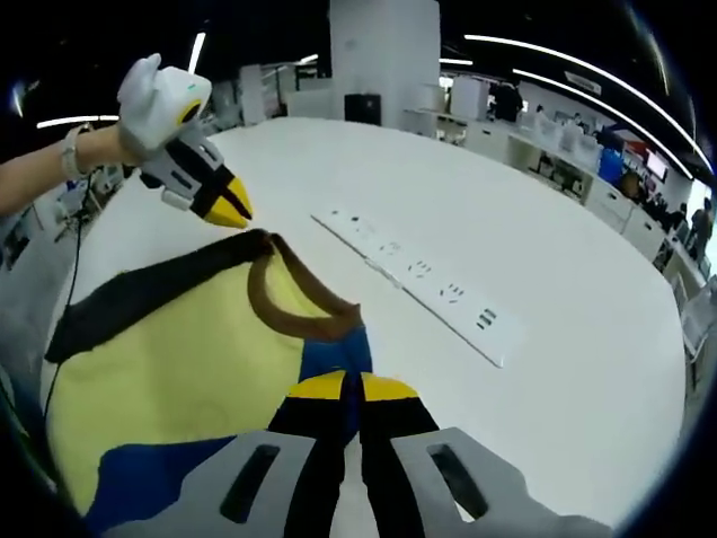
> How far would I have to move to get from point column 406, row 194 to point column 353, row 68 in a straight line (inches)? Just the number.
115.1
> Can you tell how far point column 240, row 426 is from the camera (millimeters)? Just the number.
122
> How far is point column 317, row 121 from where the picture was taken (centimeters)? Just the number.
108.9
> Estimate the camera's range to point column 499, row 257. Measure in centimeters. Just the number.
25.6
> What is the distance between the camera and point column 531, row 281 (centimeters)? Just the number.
22.5
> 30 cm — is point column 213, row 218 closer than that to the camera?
Yep
